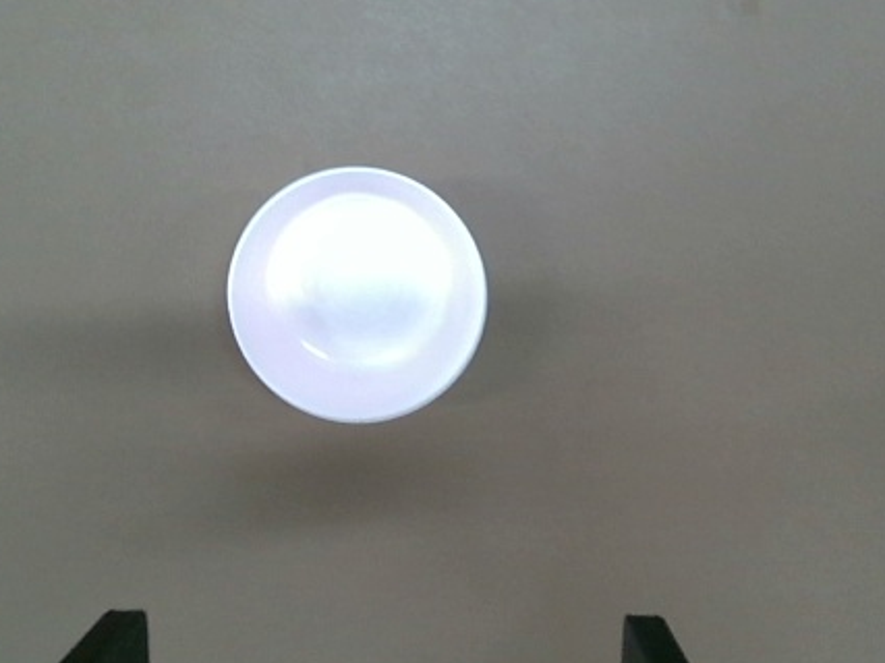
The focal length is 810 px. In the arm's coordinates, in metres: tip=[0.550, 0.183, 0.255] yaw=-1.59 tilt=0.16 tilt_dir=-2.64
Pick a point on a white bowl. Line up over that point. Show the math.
White bowl: pixel (357, 286)
Spot straight below the gripper: (379, 335)
Gap right in the picture ≈ -0.010 m
Gap up in the picture ≈ 0.026 m
Picture right, in the arm's axes = (cos(yaw), sin(yaw)) = (cos(-1.59), sin(-1.59)) = (-0.019, -1.000)
Picture up, in the arm's axes = (-sin(yaw), cos(yaw)) = (1.000, -0.019)
Move = gap right × picture right + gap up × picture up = -0.010 × (-0.019, -1.000) + 0.026 × (1.000, -0.019) = (0.026, 0.010) m
New position = tip + move = (0.550, 0.183) + (0.026, 0.010) = (0.576, 0.193) m
Distance to move = √(0.026² + 0.010²) = 0.028 m
Lined up before moving (within 0.02 m)? 0.028 ≥ 0.02, so no
